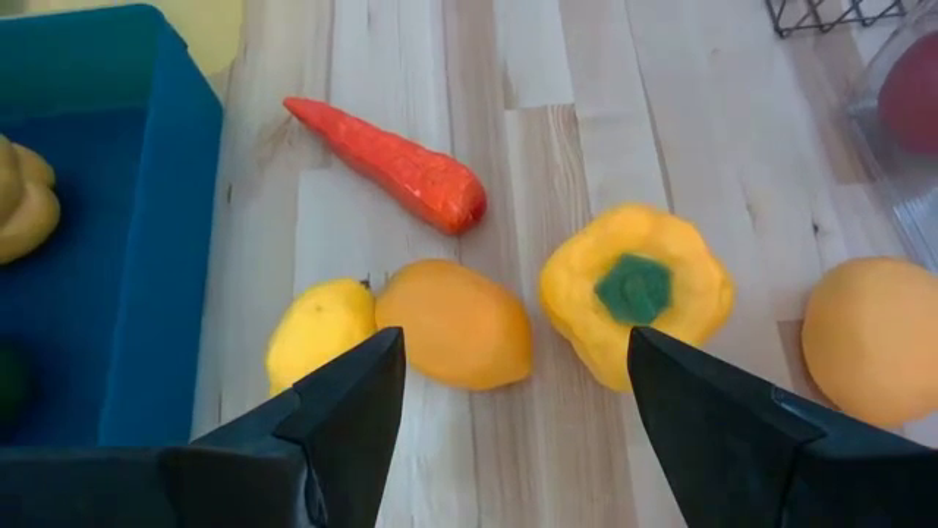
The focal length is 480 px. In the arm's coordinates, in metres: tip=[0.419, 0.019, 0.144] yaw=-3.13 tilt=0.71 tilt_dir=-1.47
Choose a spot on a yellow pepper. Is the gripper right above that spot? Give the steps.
Yellow pepper: at (638, 288)
Going straight down, the gripper lands at: (517, 404)
Offset right in the picture ≈ 0.048 m
Offset up in the picture ≈ 0.037 m
Picture right, in the arm's axes = (cos(yaw), sin(yaw)) = (cos(-3.13), sin(-3.13)) = (-1.000, -0.012)
Picture up, in the arm's axes = (-sin(yaw), cos(yaw)) = (0.012, -1.000)
Move = offset right × picture right + offset up × picture up = 0.048 × (-1.000, -0.012) + 0.037 × (0.012, -1.000) = (-0.048, -0.038) m
Target = tip + move = (0.419, 0.019) + (-0.048, -0.038) = (0.371, -0.019) m
Length of the move = √((-0.048)² + (-0.038)²) = 0.061 m
Lined up (within 0.02 m)? 0.061 ≥ 0.02, so no
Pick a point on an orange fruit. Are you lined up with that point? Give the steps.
Orange fruit: at (456, 323)
Going straight down, the gripper lands at: (517, 404)
Offset right in the picture ≈ -0.026 m
Offset up in the picture ≈ 0.030 m
Picture right, in the arm's axes = (cos(yaw), sin(yaw)) = (cos(-3.13), sin(-3.13)) = (-1.000, -0.012)
Picture up, in the arm's axes = (-sin(yaw), cos(yaw)) = (0.012, -1.000)
Move = offset right × picture right + offset up × picture up = -0.026 × (-1.000, -0.012) + 0.030 × (0.012, -1.000) = (0.026, -0.030) m
Target = tip + move = (0.419, 0.019) + (0.026, -0.030) = (0.445, -0.011) m
Length of the move = √(0.026² + (-0.030)²) = 0.040 m
Lined up (within 0.02 m)? 0.040 ≥ 0.02, so no
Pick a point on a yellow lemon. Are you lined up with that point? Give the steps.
Yellow lemon: at (320, 333)
Going straight down, the gripper lands at: (517, 404)
Offset right in the picture ≈ -0.091 m
Offset up in the picture ≈ 0.029 m
Picture right, in the arm's axes = (cos(yaw), sin(yaw)) = (cos(-3.13), sin(-3.13)) = (-1.000, -0.012)
Picture up, in the arm's axes = (-sin(yaw), cos(yaw)) = (0.012, -1.000)
Move = offset right × picture right + offset up × picture up = -0.091 × (-1.000, -0.012) + 0.029 × (0.012, -1.000) = (0.091, -0.028) m
Target = tip + move = (0.419, 0.019) + (0.091, -0.028) = (0.510, -0.009) m
Length of the move = √(0.091² + (-0.028)²) = 0.095 m
Lined up (within 0.02 m)? 0.095 ≥ 0.02, so no
